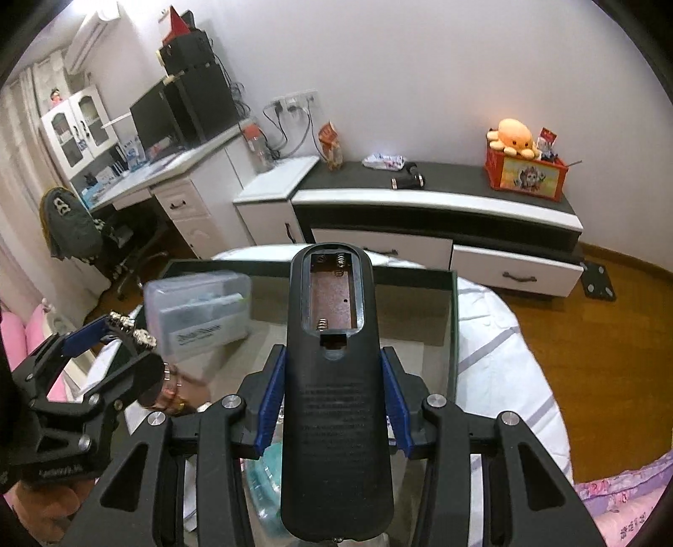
camera range to the surface at column 422, row 225:
0.88 meters
excess range of the low cabinet near column 420, row 197 relative to the black remote control near column 336, row 399:
0.74 meters
the box near column 453, row 328 to the black remote control near column 336, row 399 dist:
0.09 meters
true distance the low cabinet near column 420, row 197 to the surface at column 399, row 147:
0.37 meters
farther target (the box near column 453, row 328, the surface at column 385, row 317):
the surface at column 385, row 317
distance camera to the surface at column 371, row 333:
0.11 meters
range to the surface at column 494, row 232:
0.78 meters
deeper of the surface at column 333, row 181 and the surface at column 516, row 366:
the surface at column 333, row 181
